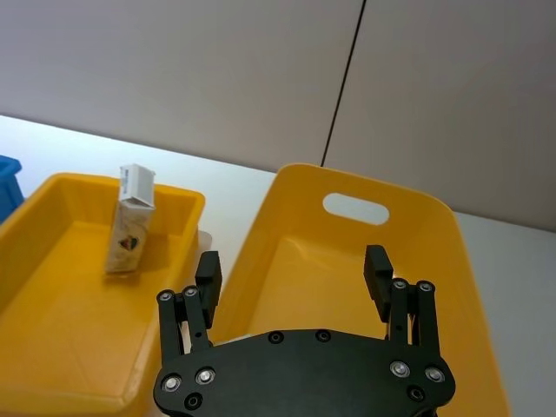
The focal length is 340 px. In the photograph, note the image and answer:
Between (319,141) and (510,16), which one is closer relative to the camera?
(510,16)

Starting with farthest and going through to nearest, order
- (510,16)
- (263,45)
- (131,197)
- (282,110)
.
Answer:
(282,110) → (263,45) → (510,16) → (131,197)

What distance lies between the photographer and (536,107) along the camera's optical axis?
0.423 meters

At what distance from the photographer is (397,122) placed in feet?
1.589

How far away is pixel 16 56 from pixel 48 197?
0.296 m

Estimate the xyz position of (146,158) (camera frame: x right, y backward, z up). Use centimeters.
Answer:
(-21.4, -54.9, 7.9)

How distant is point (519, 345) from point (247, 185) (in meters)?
0.422

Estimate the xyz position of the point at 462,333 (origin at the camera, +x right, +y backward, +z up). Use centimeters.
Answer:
(15.7, -29.1, -10.8)

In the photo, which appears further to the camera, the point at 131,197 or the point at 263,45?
the point at 263,45

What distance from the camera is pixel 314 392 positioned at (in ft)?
0.325

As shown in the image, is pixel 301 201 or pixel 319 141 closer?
pixel 301 201

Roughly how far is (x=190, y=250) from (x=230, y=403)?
0.281m

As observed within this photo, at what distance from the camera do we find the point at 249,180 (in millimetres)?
556

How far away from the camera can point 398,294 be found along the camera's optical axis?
5.91 inches

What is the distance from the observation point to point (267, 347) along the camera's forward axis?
114 mm

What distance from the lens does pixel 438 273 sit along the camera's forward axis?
0.364 m

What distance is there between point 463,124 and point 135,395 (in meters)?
0.481

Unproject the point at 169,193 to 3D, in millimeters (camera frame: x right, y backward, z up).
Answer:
(-127, -397, 17)

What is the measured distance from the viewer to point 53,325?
12.80 inches

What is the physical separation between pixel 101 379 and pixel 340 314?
0.815 ft

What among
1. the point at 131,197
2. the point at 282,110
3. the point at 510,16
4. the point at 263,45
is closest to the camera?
the point at 131,197

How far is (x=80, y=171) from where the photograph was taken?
0.504 m

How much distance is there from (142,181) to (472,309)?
329mm
